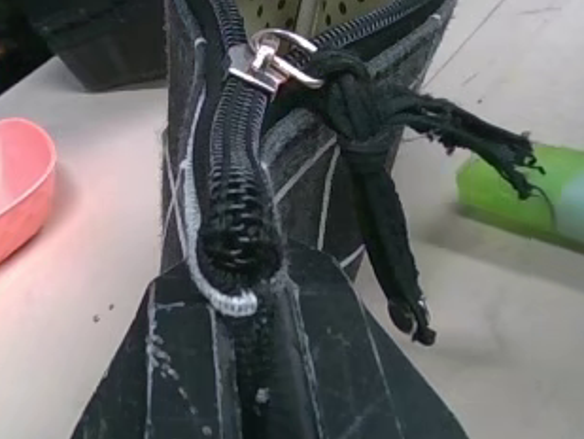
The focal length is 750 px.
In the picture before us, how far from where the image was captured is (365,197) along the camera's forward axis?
0.124 metres

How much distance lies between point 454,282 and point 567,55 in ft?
0.445

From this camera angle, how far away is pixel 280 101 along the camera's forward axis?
0.107 meters

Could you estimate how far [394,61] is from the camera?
13.7cm

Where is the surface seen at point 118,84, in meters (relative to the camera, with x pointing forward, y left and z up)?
(0.509, 0.120, 0.094)

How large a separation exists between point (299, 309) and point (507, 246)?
164 mm

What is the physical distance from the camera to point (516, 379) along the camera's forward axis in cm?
18.7

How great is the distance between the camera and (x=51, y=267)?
1.086 feet

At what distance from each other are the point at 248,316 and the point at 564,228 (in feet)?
0.543

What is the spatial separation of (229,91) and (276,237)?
0.029 meters

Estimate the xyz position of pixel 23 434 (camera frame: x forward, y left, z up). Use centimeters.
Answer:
(23.7, 8.9, -7.2)

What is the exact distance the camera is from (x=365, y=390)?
6.7 cm

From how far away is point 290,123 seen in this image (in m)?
0.111

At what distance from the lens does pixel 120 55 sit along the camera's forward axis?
48.4 cm

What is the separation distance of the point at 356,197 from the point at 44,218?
27.0 centimetres

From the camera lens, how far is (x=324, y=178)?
0.433ft

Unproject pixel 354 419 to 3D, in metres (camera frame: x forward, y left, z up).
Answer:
(0.065, -0.005, -0.017)
